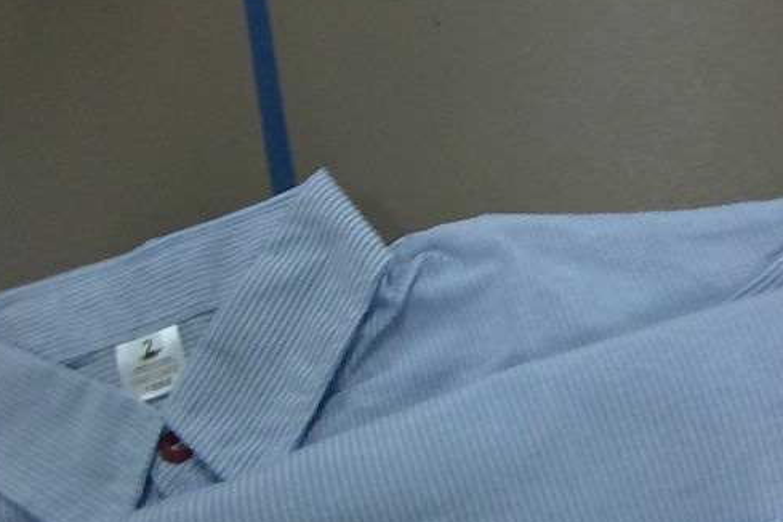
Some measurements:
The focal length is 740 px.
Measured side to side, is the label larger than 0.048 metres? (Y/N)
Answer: N.
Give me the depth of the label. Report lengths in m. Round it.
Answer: Approx. 0.27 metres.
